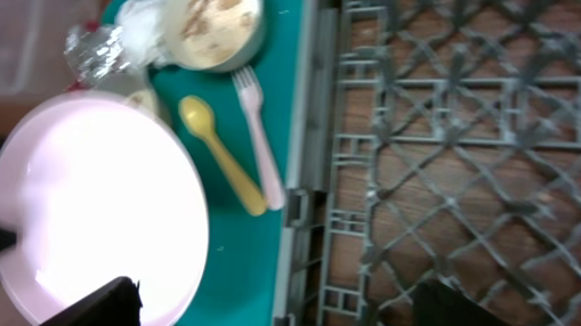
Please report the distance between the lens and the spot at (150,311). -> The spot at (150,311) sits 25.4 centimeters from the camera.
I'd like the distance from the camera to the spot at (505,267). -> The distance from the camera to the spot at (505,267) is 29.9 centimeters.
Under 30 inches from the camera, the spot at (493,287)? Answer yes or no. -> yes
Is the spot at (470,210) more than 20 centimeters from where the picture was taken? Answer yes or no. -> yes
